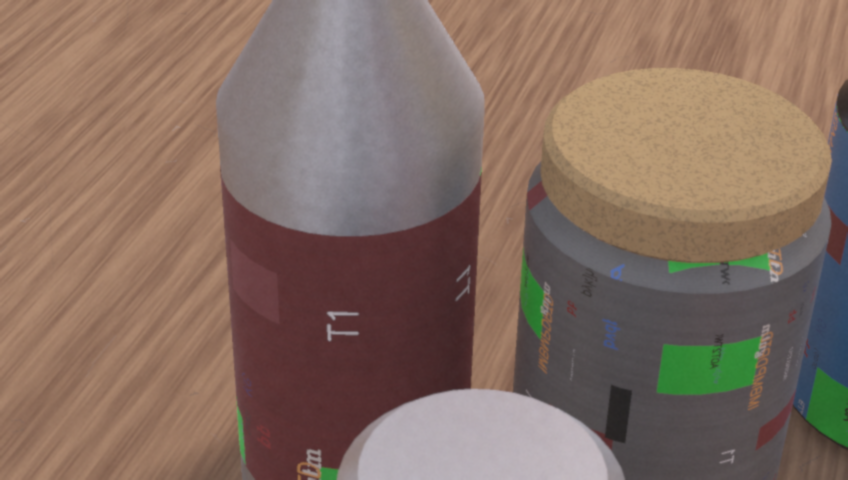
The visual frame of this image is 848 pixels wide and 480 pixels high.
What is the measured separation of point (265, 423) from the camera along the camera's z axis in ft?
1.37

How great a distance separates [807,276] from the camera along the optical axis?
0.36 meters

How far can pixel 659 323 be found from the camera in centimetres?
35.7

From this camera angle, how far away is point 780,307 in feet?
1.19

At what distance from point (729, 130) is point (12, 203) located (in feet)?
1.01

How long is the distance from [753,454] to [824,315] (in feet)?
0.26

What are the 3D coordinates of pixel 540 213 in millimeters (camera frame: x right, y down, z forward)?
(29, -7, 373)

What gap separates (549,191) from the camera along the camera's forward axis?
0.37 m

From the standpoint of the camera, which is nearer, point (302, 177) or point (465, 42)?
point (302, 177)

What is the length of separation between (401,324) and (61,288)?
18.8cm

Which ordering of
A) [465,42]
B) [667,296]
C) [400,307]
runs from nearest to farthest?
[667,296], [400,307], [465,42]

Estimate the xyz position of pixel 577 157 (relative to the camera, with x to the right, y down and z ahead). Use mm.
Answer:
(37, -20, 360)

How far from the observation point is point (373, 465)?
0.896ft

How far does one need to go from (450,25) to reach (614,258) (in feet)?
1.18

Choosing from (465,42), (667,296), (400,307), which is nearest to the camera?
(667,296)

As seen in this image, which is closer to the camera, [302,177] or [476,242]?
[302,177]

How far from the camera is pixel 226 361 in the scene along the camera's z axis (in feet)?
1.65

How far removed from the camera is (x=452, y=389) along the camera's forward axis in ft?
1.37

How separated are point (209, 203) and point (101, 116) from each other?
8.1cm

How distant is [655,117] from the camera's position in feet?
1.23

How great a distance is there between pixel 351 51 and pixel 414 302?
69 millimetres

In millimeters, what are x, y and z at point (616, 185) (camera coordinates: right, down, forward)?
(45, -13, 351)
